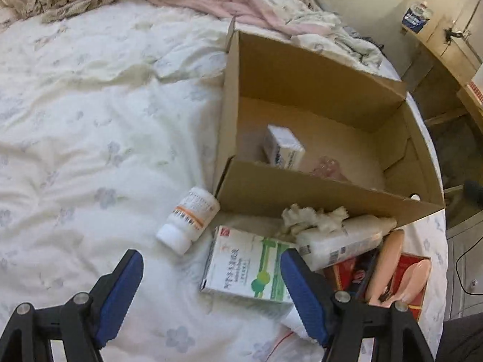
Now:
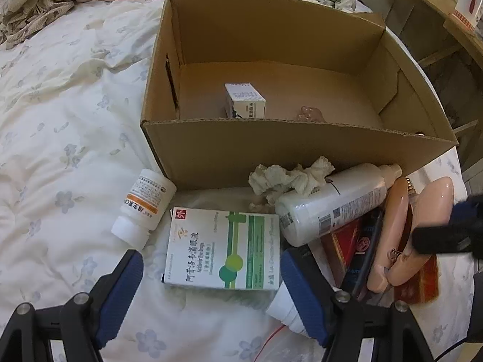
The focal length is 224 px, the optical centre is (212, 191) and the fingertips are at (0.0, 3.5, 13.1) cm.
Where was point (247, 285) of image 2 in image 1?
[271, 297]
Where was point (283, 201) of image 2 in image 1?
[305, 235]
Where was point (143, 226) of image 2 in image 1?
[188, 236]
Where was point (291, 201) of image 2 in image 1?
[311, 236]
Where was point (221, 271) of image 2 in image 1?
[252, 283]
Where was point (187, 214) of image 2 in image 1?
[230, 233]
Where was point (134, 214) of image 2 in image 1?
[183, 225]
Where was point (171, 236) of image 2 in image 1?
[215, 249]
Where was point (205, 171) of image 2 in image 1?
[252, 201]
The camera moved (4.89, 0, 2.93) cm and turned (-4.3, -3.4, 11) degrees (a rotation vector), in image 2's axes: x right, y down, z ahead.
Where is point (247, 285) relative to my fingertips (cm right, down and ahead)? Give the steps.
Match in image 1: (271, 297)
Lens distortion: too large to triangulate
Depth ≈ 13.6 cm
Right of the camera ≈ 2.3 cm
Down from the camera ≈ 6.2 cm
Offset = (right, down, depth) − fingertips = (2.3, 6.2, 13.6) − (0.0, 3.5, 13.1) = (2.3, 2.7, 0.5) cm
Would closing now pinch that exact spot? no
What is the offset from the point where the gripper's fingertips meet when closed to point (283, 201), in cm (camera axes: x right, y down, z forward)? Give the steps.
Match in image 1: (305, 235)
Lens distortion: too large to triangulate
Depth ≈ 14.0 cm
Right of the camera ≈ 4.6 cm
Down from the camera ≈ 0.6 cm
Offset = (right, down, depth) − fingertips = (4.6, 0.6, 14.0) − (0.0, 3.5, 13.1) = (4.6, -2.9, 0.9) cm
Would closing now pinch that exact spot? no
